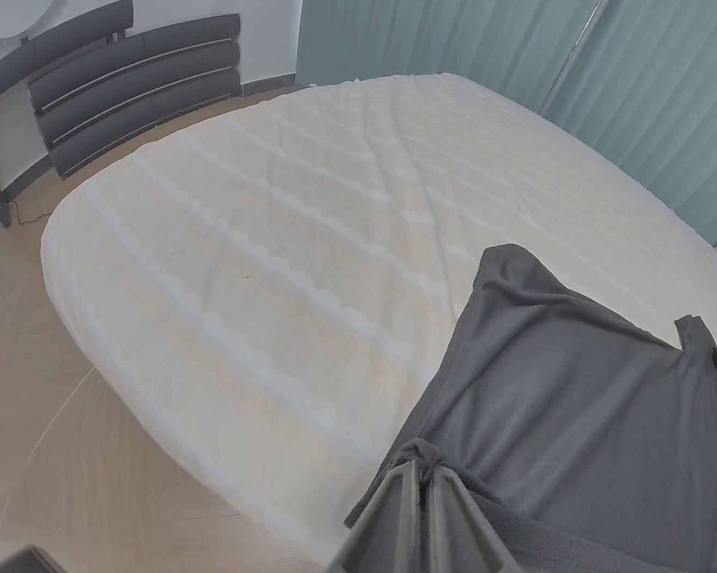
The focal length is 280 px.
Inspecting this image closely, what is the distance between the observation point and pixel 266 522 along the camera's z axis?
0.150 m

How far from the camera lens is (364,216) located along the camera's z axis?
32.0cm

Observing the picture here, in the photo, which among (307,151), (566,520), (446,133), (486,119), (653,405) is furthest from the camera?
(486,119)

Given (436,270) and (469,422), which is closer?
(469,422)

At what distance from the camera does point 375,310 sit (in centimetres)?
24.4

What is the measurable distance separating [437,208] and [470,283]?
0.412ft

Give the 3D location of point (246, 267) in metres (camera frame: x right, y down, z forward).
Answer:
(-0.103, -0.018, 0.258)

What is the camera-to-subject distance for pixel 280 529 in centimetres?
14.6

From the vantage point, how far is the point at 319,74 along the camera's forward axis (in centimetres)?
199.3

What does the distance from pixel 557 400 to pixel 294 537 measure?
0.780 feet

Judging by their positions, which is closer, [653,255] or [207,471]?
[207,471]

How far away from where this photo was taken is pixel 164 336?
0.683ft

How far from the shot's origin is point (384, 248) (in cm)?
29.2

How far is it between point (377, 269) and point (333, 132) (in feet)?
1.040

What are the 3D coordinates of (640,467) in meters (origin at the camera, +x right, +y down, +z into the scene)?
(0.266, 0.171, 0.147)

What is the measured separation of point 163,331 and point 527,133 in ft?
3.126

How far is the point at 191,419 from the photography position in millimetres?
177

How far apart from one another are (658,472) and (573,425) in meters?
0.137

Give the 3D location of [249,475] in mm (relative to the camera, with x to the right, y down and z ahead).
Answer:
(-78, 120, 159)

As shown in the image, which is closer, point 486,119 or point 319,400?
point 319,400

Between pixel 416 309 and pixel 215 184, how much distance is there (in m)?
0.283

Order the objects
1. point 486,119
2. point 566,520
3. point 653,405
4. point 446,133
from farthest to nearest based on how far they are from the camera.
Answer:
1. point 486,119
2. point 446,133
3. point 653,405
4. point 566,520

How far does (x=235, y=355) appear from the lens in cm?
20.5
